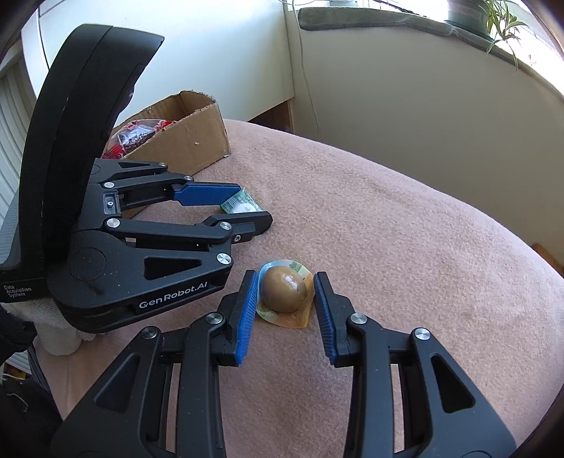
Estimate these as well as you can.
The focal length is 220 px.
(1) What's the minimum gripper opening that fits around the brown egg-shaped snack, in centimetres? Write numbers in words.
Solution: three centimetres
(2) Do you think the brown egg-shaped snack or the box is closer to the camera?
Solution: the brown egg-shaped snack
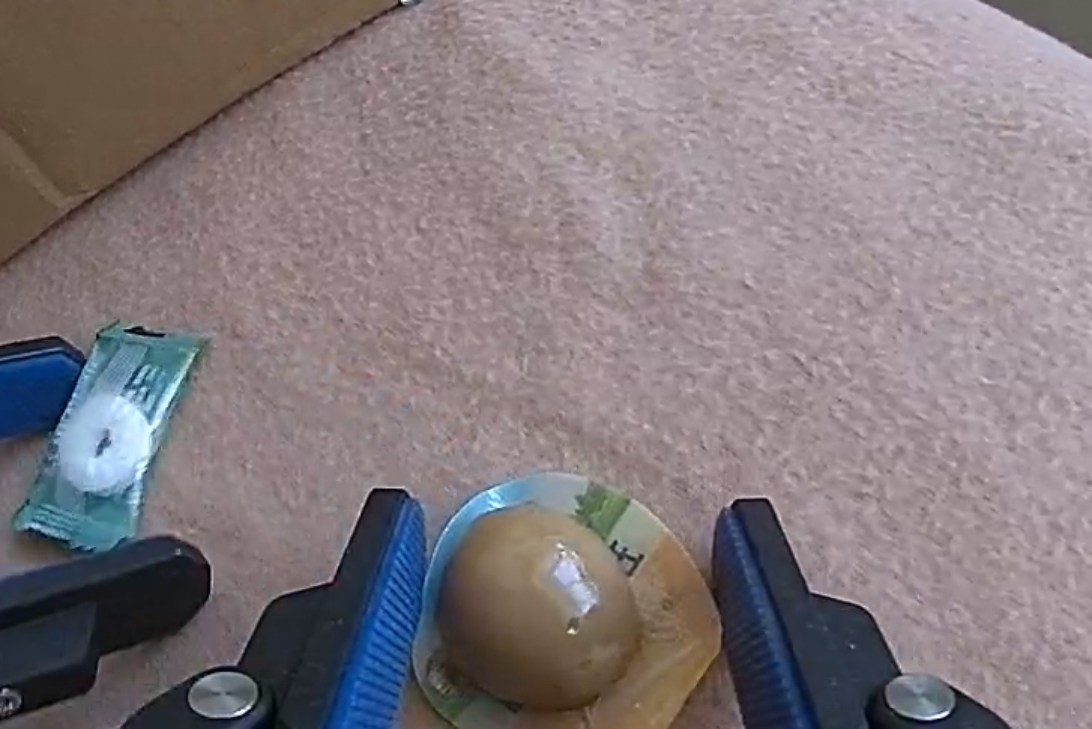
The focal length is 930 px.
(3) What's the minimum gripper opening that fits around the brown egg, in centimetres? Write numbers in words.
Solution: three centimetres
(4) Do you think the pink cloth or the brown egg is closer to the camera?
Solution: the brown egg
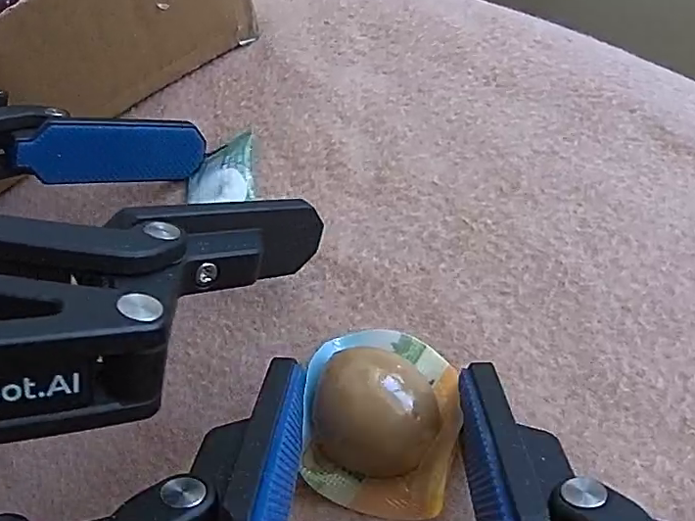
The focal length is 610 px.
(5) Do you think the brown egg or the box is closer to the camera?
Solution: the brown egg
